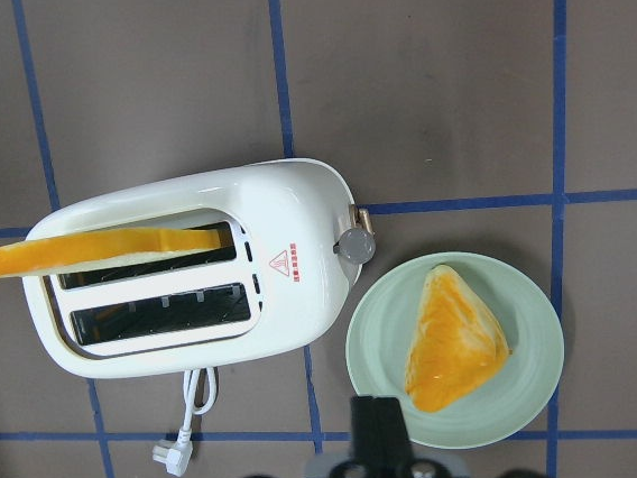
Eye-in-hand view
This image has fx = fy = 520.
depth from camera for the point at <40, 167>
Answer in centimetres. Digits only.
52.6

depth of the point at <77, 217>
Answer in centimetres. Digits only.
35.4

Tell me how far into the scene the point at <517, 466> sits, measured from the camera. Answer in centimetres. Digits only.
52.2

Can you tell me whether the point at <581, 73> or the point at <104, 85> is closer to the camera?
point at <581, 73>

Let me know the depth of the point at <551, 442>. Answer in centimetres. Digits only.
51.0

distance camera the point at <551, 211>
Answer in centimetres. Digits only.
45.9

